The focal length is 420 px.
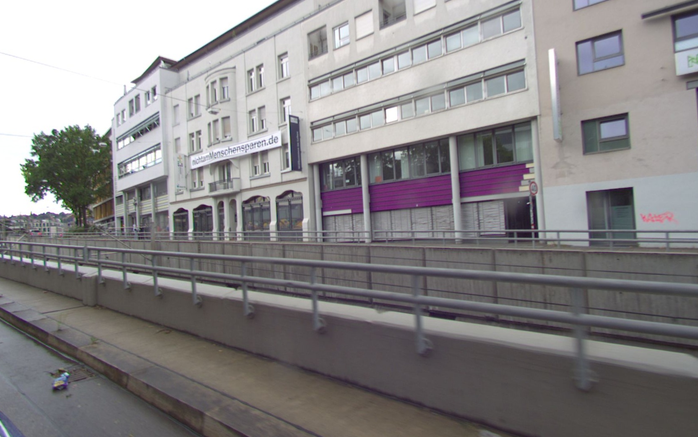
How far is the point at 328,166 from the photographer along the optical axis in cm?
3185

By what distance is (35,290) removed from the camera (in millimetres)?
9021

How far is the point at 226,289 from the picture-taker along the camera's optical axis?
60.1ft

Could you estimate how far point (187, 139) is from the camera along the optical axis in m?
41.1

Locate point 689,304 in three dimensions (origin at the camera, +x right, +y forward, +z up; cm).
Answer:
(657, 835, -161)

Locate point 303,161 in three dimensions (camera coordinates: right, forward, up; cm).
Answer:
(-345, 3105, 413)

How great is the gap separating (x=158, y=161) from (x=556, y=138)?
129ft

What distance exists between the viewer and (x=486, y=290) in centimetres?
1090

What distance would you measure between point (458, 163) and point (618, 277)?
52.0 feet

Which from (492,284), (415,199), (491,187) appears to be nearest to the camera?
(492,284)

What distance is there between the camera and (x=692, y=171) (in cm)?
1756

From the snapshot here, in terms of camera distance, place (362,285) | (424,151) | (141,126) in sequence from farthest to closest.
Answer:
(141,126)
(424,151)
(362,285)

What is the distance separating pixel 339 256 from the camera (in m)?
14.0

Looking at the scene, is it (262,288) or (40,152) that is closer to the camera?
(262,288)

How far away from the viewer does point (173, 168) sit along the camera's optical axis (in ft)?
141

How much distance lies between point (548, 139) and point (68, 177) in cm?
6814

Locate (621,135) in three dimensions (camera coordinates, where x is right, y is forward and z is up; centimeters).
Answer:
(1216, 1915, 359)

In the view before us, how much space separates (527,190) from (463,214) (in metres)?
3.69

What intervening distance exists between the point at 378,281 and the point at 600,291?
232 inches

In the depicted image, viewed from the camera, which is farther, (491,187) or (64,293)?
(491,187)

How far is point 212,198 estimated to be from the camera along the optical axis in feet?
125

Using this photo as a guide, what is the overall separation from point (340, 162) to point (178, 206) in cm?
2095

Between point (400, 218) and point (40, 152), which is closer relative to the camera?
point (400, 218)
